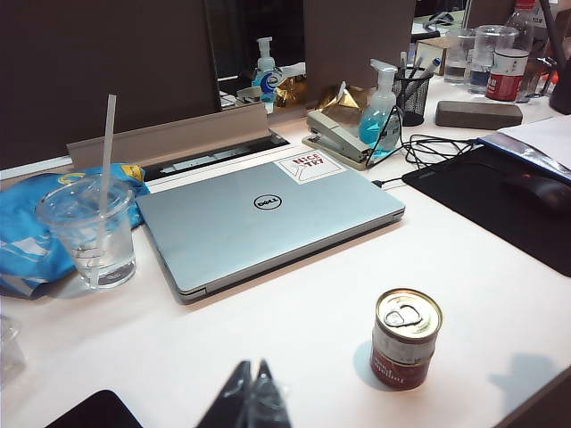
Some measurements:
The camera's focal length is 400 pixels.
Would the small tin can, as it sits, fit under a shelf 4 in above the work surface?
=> Yes.
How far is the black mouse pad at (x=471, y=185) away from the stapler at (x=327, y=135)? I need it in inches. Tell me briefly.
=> About 10.1 in, straight-line.
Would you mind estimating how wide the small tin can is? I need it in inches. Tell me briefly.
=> Probably around 2.0 in.
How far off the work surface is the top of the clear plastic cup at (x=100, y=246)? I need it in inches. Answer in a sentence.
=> Its top is 4.2 in up.
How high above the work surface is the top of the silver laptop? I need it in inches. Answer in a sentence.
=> Its top is 0.9 in up.
